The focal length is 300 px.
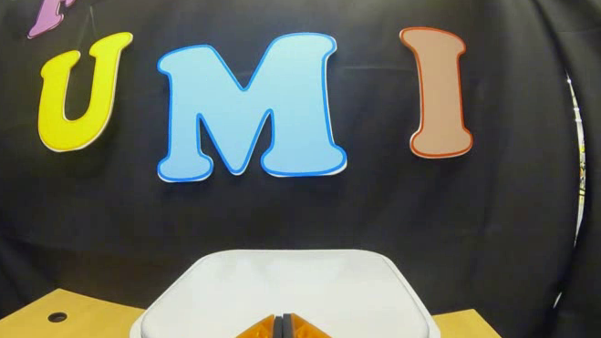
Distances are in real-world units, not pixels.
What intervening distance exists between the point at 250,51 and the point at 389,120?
282 millimetres

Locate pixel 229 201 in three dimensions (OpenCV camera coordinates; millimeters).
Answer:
(-125, 65, 497)

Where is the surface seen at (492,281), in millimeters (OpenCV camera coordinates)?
(457, 282, 522)

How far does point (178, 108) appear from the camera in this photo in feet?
1.576

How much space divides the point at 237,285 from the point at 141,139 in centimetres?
41.6

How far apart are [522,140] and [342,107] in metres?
0.411

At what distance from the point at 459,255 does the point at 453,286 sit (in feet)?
0.285

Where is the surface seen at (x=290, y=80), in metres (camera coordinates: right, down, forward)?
(-0.015, -0.169, 0.466)

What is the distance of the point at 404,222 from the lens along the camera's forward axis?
0.518 m

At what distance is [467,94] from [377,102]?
207 millimetres

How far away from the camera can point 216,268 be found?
246 millimetres

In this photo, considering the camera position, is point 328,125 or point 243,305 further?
point 328,125

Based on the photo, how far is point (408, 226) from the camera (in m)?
0.519

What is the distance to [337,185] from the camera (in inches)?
19.47

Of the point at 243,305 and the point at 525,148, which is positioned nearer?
the point at 243,305

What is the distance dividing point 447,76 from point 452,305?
56.3cm

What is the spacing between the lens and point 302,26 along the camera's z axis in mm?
477

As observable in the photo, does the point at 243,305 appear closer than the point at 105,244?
Yes

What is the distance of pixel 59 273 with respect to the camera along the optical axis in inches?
20.30

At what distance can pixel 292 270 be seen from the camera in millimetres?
246

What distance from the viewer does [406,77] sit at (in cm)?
48.2
